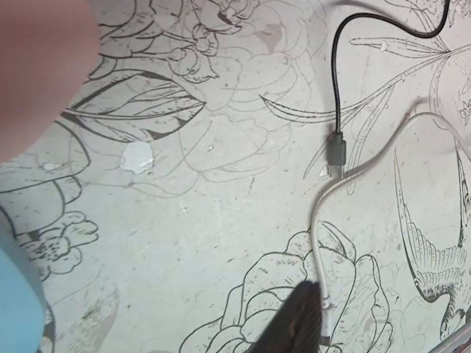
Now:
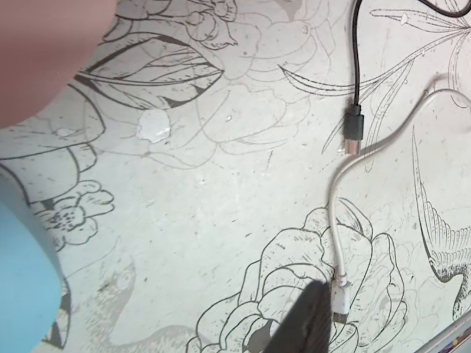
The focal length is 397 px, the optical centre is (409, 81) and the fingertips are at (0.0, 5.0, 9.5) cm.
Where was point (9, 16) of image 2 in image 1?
[1, 60]
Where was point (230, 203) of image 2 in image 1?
[213, 229]
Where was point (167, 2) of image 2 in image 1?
[150, 40]
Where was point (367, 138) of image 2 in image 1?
[349, 162]
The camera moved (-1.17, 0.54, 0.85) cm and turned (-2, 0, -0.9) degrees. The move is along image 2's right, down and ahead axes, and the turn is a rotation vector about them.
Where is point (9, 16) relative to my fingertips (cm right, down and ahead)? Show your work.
In image 1: (1, 60)
Lens distortion: small, but non-square pixels can throw off triangulation
Depth ≈ 10.4 cm
Right of the camera = (x − centre x) × depth ÷ focal length = (9 − 409) × 10.4 ÷ 397 = -10.5 cm
Down from the camera = (y − centre y) × depth ÷ focal length = (16 − 81) × 10.4 ÷ 397 = -1.7 cm
From the fingertips = (right, down, depth) − fingertips = (-10.5, -1.7, 10.4) − (0.0, 5.0, 9.5) = (-10.5, -6.7, 0.9) cm
Is that point where the fingertips would close? no
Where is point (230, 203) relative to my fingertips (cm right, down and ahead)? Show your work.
In image 1: (213, 229)
Lens distortion: small
Without the rotation = (213, 229) rotated by (2, 0, 0.9) degrees = (213, 210)
Parallax in x = 213 − 230 = -17 px
Pixels from centre = 213 − 409 = -196 px
Depth = (focal length × move right − pixels from centre × move ahead) ÷ parallax = (397 × (-1.17) − (-196) × 0.85) ÷ (-17) = (-464.49 − (-166.6)) ÷ (-17) = -297.89 ÷ (-17) = 17.5 cm
Right of the camera ≈ -7.9 cm
Down from the camera ≈ 5.0 cm
From the fingertips = (right, down, depth) − fingertips = (-7.9, 5.0, 17.5) − (0.0, 5.0, 9.5) = (-7.9, 0.0, 8.0) cm
Is that point where the fingertips would close? no
